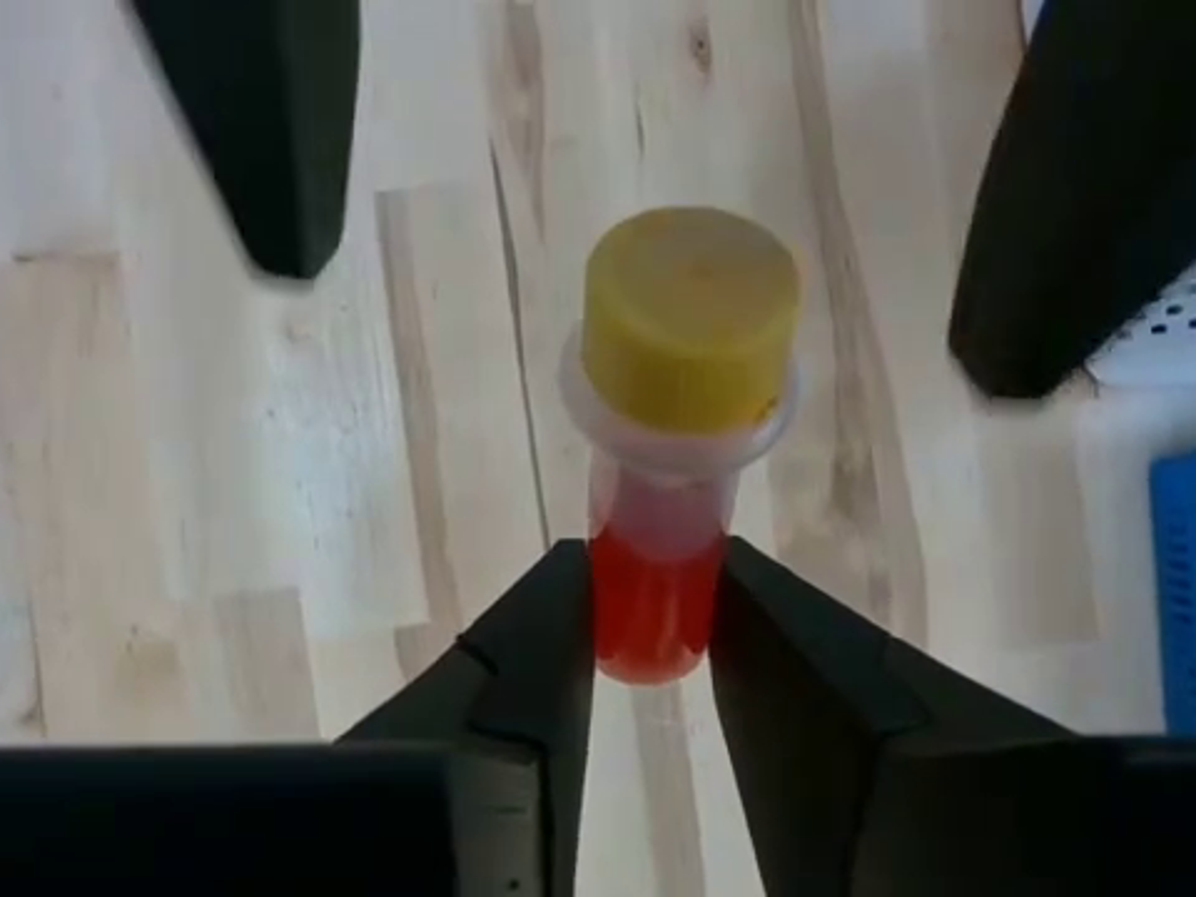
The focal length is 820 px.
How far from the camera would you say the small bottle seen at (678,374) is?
5.8 centimetres
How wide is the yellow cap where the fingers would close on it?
1.5 centimetres
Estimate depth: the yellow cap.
5.7 centimetres
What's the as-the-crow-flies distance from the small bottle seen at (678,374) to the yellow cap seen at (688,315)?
0.4 centimetres
